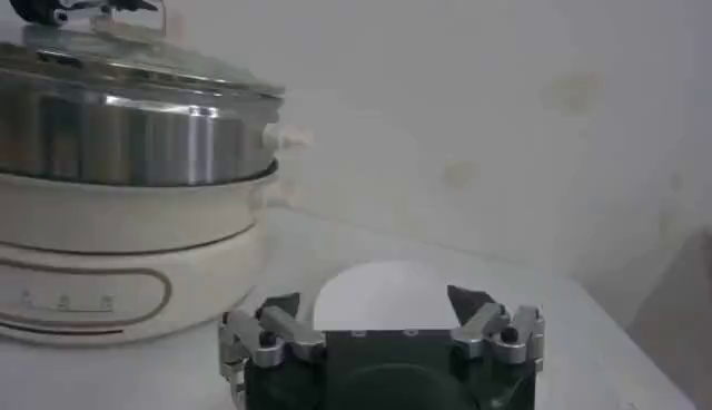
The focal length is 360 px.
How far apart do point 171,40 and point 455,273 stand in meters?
0.672

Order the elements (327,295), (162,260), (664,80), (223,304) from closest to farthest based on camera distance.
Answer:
(162,260) → (223,304) → (327,295) → (664,80)

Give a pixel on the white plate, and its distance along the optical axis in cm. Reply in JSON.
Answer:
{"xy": [373, 292], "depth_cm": 46.5}

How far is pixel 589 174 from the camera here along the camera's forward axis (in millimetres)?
629

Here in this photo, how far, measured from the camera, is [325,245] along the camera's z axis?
60.0 centimetres

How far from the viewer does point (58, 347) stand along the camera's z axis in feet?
0.994

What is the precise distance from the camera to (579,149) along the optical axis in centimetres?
62.1

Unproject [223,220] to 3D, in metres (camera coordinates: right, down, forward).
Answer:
(-0.122, 0.009, 0.327)

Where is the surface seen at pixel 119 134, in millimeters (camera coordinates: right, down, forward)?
(-166, -53, 249)

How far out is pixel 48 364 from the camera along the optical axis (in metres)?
0.285

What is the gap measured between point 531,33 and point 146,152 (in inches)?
23.38

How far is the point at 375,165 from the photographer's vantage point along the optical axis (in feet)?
2.227

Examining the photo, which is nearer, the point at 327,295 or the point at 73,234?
the point at 73,234

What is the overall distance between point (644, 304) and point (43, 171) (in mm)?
890

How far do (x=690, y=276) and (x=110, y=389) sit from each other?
877mm

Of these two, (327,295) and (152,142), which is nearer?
(152,142)

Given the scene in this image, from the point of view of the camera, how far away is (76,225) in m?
0.258

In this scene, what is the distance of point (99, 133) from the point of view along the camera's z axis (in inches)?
9.60
